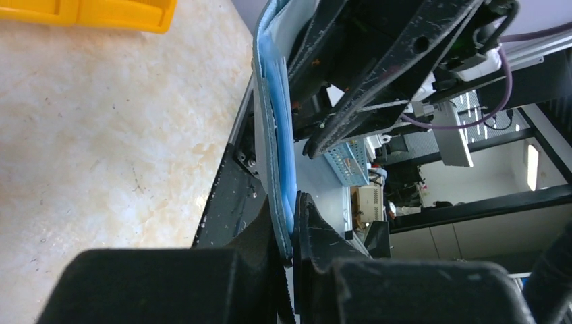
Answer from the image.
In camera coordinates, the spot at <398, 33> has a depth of 17.6 cm.
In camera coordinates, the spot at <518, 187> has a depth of 392.7 cm.
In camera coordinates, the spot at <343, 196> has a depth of 95.3 cm.
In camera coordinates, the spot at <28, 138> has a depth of 22.2 cm.
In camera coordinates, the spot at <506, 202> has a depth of 375.8 cm.
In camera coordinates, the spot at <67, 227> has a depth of 23.0 cm.
